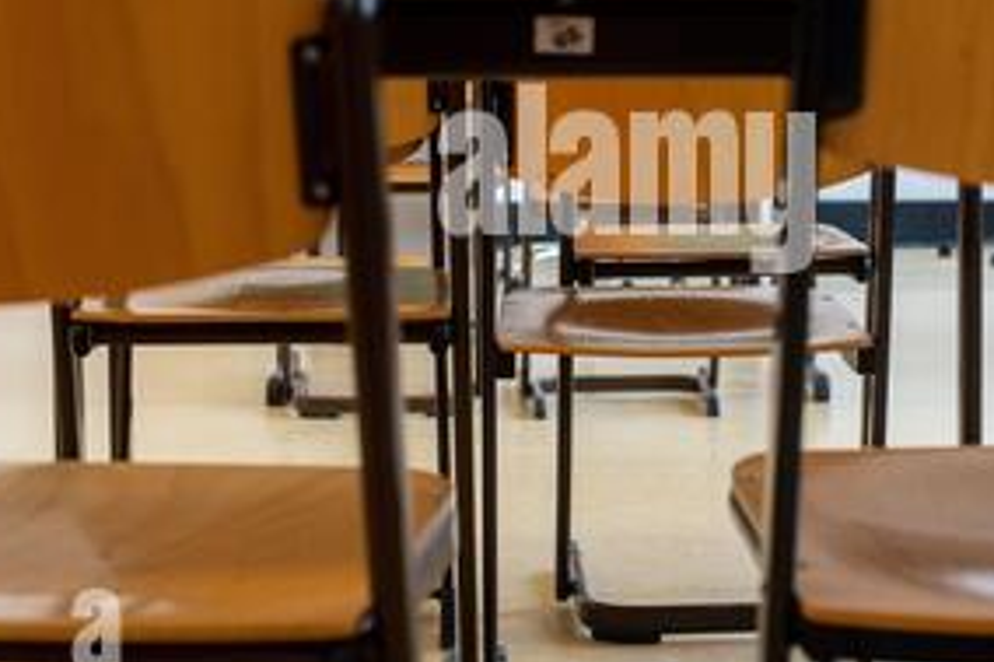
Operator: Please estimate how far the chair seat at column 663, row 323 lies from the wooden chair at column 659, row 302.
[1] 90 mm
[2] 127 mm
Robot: 2
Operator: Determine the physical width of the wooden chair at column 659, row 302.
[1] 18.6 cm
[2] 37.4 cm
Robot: 2
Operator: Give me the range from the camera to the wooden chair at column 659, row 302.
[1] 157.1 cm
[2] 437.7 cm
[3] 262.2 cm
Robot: 3
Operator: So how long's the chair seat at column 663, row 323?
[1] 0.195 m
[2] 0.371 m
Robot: 2
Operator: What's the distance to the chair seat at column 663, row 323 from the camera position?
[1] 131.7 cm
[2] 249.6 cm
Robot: 2
